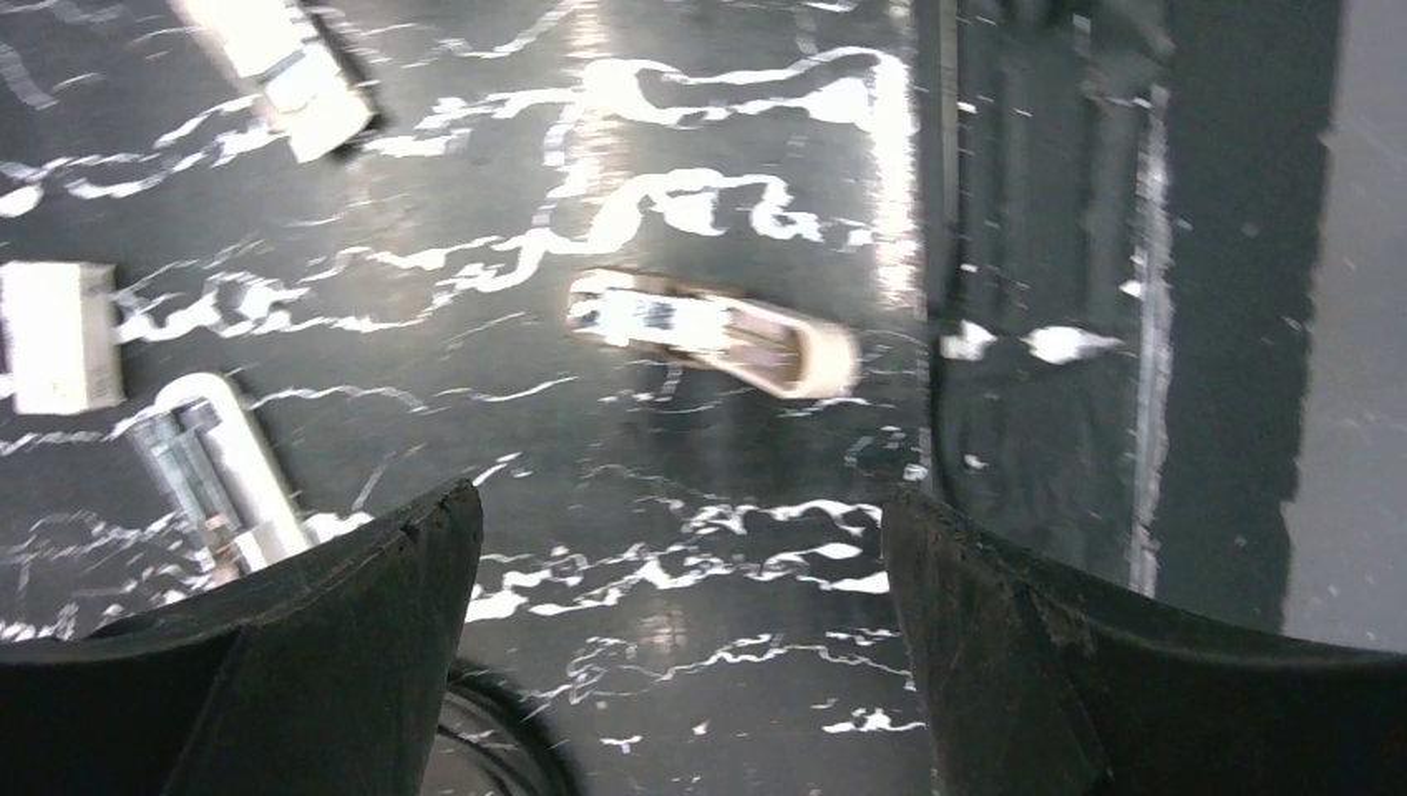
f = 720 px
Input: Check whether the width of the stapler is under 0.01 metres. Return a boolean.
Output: false
